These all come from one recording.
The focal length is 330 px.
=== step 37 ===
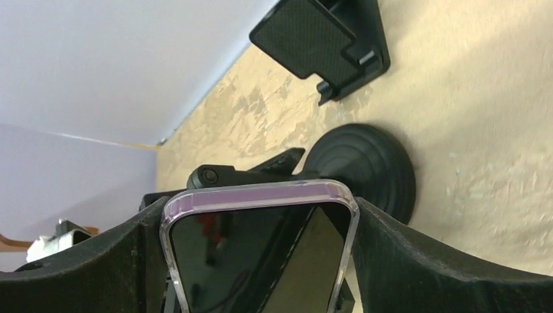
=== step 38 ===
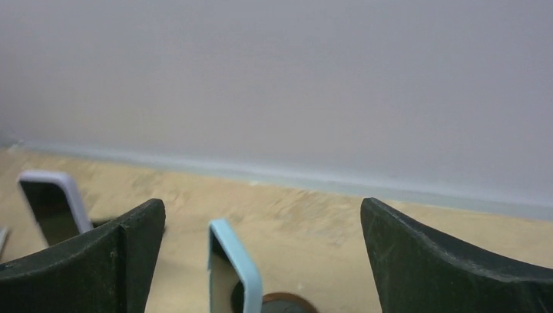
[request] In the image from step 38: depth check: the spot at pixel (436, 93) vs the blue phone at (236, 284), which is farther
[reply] The spot at pixel (436, 93)
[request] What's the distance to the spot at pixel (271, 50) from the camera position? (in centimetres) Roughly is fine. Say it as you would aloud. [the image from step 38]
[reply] Thirty-nine centimetres
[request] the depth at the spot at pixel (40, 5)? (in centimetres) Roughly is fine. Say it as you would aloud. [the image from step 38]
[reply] Forty-seven centimetres
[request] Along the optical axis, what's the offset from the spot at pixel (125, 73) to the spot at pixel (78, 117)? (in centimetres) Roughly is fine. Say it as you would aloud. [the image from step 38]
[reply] Twelve centimetres
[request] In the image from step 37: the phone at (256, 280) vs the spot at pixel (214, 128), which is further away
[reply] The spot at pixel (214, 128)
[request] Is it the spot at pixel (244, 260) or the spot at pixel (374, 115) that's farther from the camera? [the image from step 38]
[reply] The spot at pixel (374, 115)
